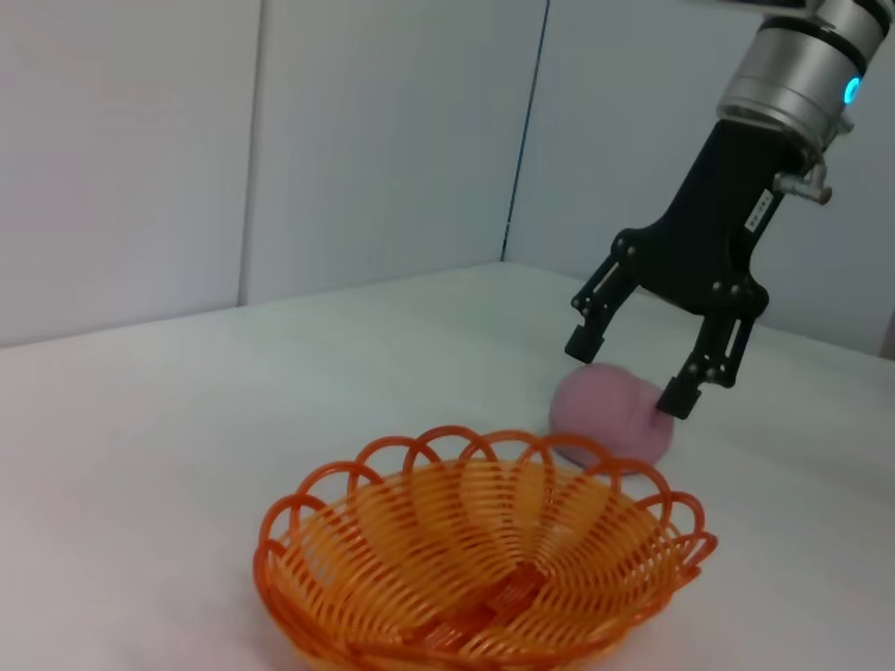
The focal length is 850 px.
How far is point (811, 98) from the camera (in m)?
0.39
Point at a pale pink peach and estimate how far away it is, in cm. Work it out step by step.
Location: (602, 411)
Edges: (557, 390), (672, 430)
Apparent span = √((672 − 557)² + (430 − 390)²) = 122 px
True span ≈ 6.4 cm
Distance = focal length × true span / apparent span = 850 × 6.4 / 122 = 44.6 cm
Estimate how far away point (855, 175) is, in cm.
78.9
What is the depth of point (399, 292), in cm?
75.7
